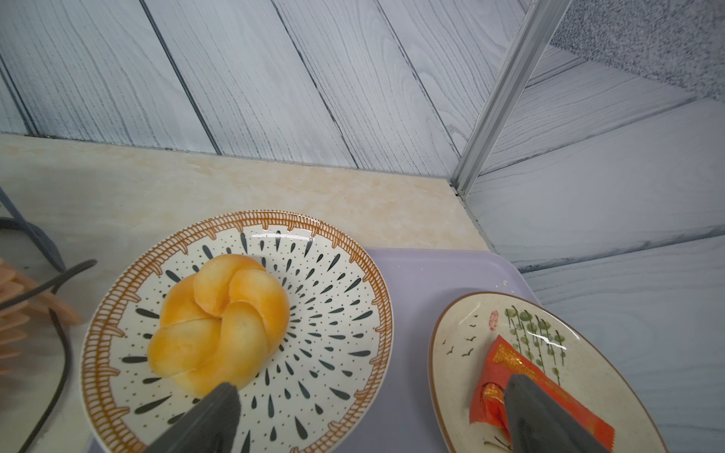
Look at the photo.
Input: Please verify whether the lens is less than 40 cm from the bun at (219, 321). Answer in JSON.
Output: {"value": true}
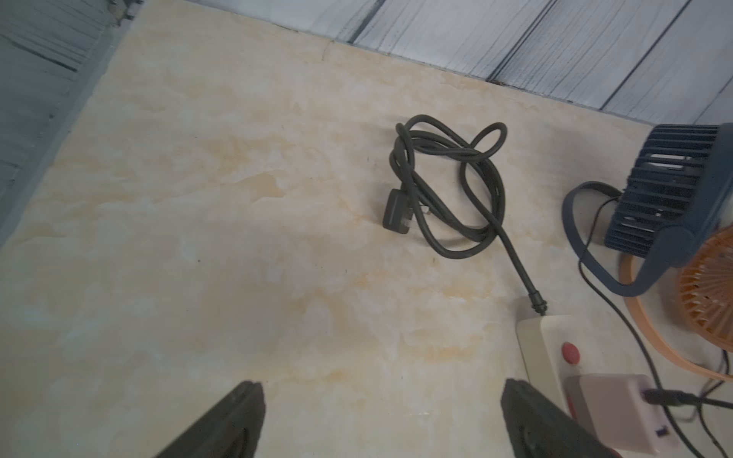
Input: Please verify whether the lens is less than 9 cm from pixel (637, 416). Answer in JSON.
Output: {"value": false}
